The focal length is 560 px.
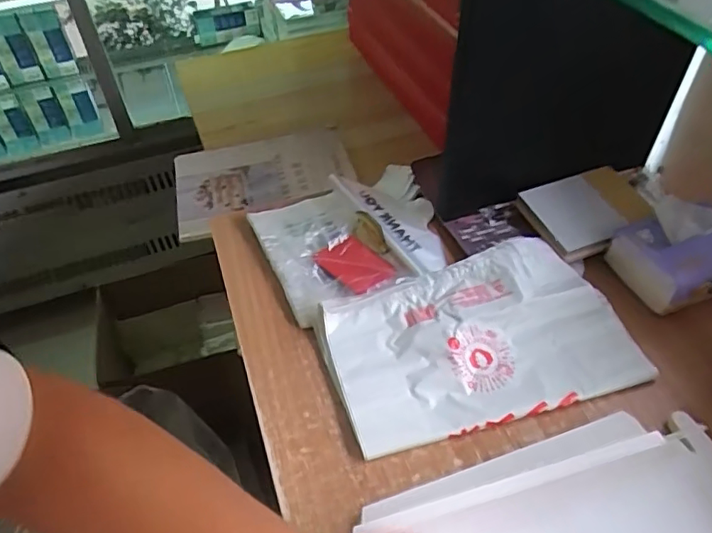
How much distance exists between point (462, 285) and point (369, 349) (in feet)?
0.410

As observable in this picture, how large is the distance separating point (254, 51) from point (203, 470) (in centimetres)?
100.3

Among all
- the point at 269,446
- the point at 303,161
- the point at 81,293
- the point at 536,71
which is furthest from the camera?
the point at 81,293

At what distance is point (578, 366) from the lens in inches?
22.01

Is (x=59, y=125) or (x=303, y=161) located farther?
(x=59, y=125)

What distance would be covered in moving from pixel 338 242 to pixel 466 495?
327 mm

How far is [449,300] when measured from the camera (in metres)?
0.608

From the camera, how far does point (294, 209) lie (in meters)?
0.738

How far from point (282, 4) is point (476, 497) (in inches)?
52.36

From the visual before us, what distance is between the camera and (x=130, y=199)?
1.395 m

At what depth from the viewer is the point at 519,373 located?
56.0 cm

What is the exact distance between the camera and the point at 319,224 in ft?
2.305

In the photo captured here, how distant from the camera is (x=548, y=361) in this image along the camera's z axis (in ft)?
1.864

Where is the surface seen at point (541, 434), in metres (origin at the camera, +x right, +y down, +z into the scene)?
(0.175, 0.158, 0.526)

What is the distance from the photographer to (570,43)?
637 millimetres

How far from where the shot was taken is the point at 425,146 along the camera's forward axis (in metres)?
0.945

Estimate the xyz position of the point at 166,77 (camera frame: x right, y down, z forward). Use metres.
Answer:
(-0.531, -0.530, 1.568)

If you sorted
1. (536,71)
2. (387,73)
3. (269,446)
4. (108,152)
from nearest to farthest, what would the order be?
(269,446) → (536,71) → (387,73) → (108,152)

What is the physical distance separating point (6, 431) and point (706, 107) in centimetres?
89.1

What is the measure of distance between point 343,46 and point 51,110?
87.6 cm

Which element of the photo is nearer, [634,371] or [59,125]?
[634,371]

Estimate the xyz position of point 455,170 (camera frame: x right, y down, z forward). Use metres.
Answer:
(0.134, -0.129, 0.754)

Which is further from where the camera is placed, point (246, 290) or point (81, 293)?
point (81, 293)
